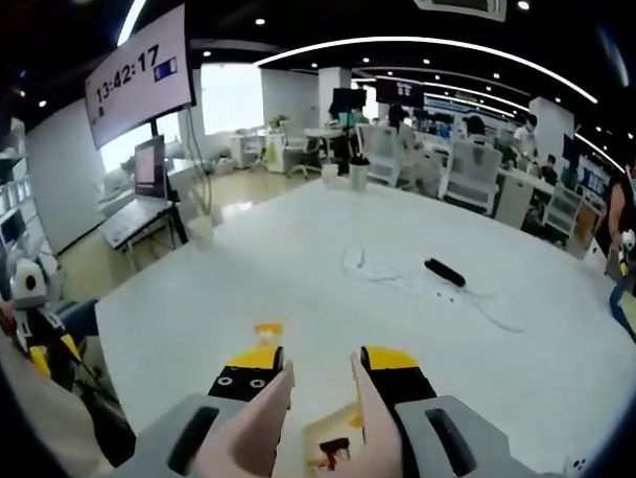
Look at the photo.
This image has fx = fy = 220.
Tell me how far into the scene point <267, 381> sits, measured from the camera. Measure in centimetres. Answer in a sentence. In camera coordinates, point <267, 381> has a depth of 7.2 cm.
Say the depth of the bar near <444, 271>. Measure in centimetres. Answer in a sentence. The z-distance from the camera to the bar near <444, 271> is 46.4 cm.
Depth reading at the table near <298, 273>, in centimetres? Answer in a sentence. The table near <298, 273> is at a depth of 50.3 cm.
Taking point <474, 294> as the closer one, how much farther is point <210, 84>, in centimetres? Answer in a sentence. Relative to point <474, 294>, point <210, 84> is further back by 310.5 cm.
